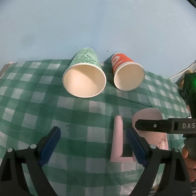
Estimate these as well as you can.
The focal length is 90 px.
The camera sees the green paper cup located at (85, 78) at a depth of 23.1 cm.
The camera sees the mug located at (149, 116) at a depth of 14.7 cm.
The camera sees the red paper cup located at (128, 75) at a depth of 25.0 cm.
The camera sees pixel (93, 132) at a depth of 16.8 cm.
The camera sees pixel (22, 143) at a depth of 11.5 cm.
